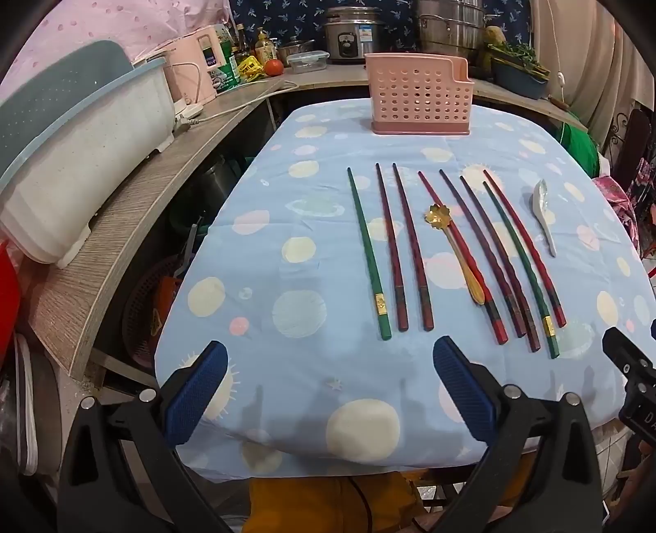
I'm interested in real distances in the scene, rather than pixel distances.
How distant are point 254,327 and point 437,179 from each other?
27.5cm

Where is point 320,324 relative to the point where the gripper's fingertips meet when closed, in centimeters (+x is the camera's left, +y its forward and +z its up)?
(0.6, 7.1, -1.2)

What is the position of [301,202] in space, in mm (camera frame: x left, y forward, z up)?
(31, 296, 76)

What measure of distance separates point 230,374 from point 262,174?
28.2 cm

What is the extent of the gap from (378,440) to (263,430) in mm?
84

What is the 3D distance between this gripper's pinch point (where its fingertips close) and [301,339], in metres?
0.072

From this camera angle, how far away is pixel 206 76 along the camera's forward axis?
501 mm

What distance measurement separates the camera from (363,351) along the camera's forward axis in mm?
183

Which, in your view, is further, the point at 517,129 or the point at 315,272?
the point at 517,129

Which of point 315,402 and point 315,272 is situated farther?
point 315,272

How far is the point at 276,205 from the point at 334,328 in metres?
0.176

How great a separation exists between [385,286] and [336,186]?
15.4 cm

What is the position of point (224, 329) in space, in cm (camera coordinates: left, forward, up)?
(9.4, 21.0, -5.7)

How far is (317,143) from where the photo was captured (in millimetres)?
388

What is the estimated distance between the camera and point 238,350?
19.6 cm

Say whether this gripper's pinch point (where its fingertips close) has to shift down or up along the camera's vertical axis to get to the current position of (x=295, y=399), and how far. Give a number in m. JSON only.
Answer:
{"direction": "down", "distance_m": 0.064}

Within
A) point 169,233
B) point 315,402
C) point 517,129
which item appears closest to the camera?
point 315,402

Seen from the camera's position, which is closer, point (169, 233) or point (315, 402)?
point (315, 402)

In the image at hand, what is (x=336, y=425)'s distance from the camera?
0.152 m

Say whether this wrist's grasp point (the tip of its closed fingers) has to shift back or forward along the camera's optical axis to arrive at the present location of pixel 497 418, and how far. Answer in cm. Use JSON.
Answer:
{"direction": "back", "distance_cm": 7.6}

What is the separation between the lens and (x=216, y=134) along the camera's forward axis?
13.48 inches

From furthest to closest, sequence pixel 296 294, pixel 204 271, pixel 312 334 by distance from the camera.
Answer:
pixel 204 271, pixel 296 294, pixel 312 334

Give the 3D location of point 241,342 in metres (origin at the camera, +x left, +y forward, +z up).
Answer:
(0.074, 0.200, -0.065)

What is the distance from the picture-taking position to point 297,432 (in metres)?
0.152

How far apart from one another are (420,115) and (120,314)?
0.743 meters

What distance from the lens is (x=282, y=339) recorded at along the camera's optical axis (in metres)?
0.198

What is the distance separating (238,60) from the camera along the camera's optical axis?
71.1cm
